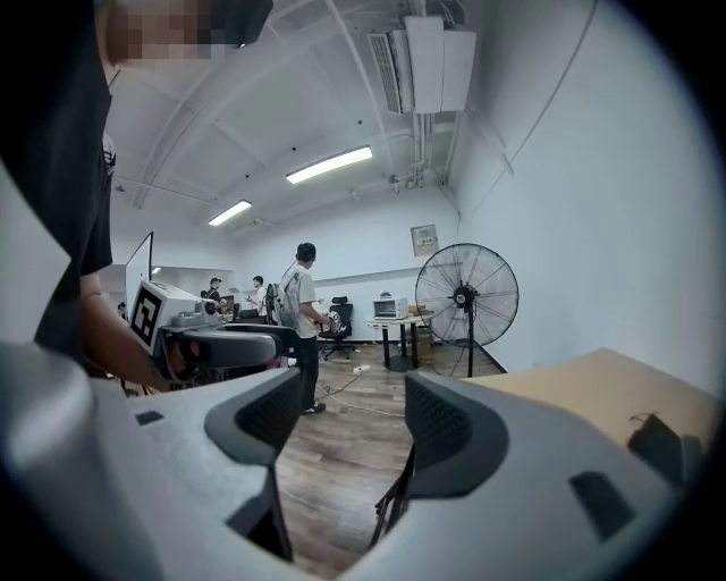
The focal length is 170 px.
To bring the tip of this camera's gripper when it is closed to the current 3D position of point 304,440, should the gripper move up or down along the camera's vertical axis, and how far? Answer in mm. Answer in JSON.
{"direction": "down", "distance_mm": 1205}

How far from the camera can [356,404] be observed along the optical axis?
1601 mm

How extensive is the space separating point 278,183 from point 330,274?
6.912 ft

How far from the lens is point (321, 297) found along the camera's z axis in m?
3.820

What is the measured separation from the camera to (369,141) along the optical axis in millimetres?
2086

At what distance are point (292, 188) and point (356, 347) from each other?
3.468 m

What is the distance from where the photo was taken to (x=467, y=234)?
98.23 inches

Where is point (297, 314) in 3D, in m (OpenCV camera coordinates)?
(-0.461, 0.214, 1.377)

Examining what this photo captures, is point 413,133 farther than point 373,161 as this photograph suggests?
No

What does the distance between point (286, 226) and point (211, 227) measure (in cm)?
211.0

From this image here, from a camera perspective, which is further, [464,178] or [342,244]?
[342,244]

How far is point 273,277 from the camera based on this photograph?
4.100m

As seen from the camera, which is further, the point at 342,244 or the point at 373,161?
the point at 342,244

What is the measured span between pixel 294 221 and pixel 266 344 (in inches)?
167.18

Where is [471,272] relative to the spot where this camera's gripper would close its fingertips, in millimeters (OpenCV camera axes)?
(861, -171, 989)

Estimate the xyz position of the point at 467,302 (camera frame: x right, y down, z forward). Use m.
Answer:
(0.847, 0.098, 1.127)

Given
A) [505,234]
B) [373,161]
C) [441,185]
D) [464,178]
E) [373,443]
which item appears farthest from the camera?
[441,185]

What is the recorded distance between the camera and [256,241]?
4195 millimetres

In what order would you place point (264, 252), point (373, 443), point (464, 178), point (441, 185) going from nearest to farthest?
point (373, 443) → point (464, 178) → point (441, 185) → point (264, 252)

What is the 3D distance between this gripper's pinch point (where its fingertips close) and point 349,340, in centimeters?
370.1

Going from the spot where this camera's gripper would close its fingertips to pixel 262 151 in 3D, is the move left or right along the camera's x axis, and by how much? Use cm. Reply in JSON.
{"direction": "left", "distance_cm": 140.2}

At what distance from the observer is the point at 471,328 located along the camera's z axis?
1181 millimetres

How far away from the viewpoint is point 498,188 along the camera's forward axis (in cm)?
133.3

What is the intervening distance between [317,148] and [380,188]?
1.419 metres

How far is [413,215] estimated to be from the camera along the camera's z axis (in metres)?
3.072

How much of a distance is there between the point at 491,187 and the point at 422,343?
2.518 metres

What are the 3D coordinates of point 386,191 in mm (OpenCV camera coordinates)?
(672, -2004, 3193)
